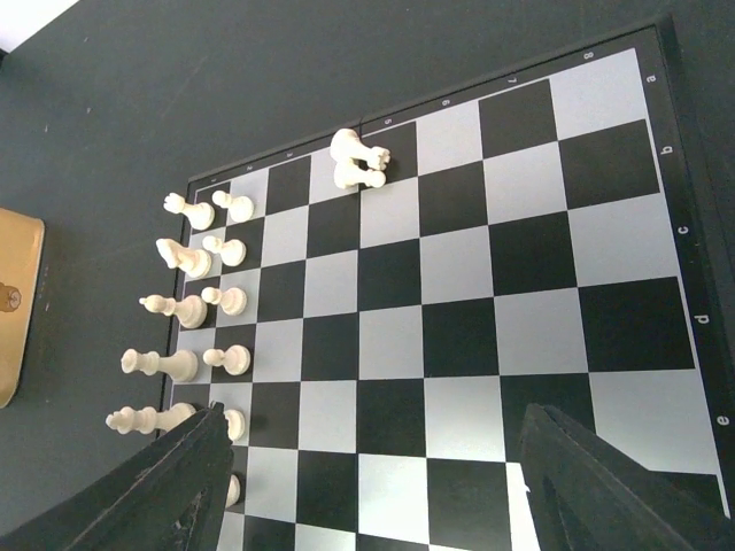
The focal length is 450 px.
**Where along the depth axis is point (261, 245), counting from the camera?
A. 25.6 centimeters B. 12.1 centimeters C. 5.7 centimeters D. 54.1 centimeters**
A.

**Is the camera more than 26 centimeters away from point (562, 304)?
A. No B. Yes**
A.

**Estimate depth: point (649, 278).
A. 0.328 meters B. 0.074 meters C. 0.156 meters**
C.

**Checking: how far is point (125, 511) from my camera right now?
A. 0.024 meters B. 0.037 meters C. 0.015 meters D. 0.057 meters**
D.

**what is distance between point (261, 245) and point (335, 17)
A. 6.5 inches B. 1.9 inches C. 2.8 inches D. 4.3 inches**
A.

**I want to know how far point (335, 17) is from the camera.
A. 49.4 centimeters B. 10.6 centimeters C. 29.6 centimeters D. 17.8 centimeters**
C.

